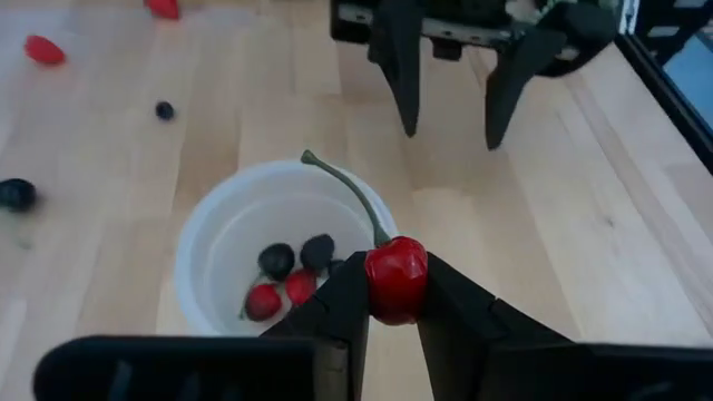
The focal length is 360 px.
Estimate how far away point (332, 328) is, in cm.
6.2
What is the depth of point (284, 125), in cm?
32.2
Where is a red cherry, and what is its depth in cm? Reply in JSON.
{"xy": [396, 276], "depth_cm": 8.8}
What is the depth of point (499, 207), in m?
0.291
